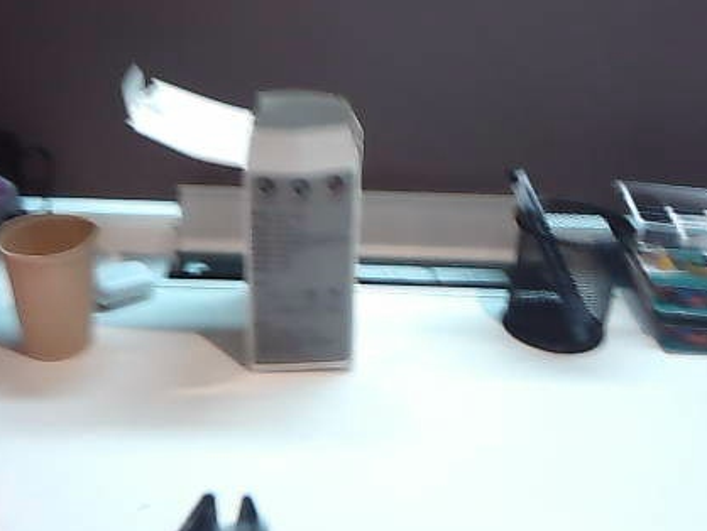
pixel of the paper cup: 46,284
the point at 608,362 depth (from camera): 0.62 meters
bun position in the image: bun not visible
